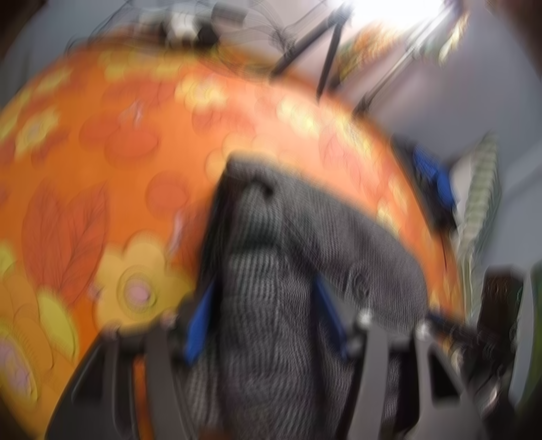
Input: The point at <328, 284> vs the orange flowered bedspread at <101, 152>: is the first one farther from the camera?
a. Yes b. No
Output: b
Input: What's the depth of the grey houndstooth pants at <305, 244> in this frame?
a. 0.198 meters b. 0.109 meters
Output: b
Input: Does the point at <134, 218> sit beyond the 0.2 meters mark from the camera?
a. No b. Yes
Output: a
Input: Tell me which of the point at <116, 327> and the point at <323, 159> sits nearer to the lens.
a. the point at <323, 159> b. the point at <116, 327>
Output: b
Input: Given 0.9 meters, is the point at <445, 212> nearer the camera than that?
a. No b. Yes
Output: b
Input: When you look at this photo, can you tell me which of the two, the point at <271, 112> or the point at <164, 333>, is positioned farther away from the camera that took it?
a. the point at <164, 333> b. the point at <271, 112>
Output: b
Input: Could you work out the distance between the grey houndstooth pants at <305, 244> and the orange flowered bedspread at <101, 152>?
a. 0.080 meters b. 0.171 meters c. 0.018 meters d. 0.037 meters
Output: b
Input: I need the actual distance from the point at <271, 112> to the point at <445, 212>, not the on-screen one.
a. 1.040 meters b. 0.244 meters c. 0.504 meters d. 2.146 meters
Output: c
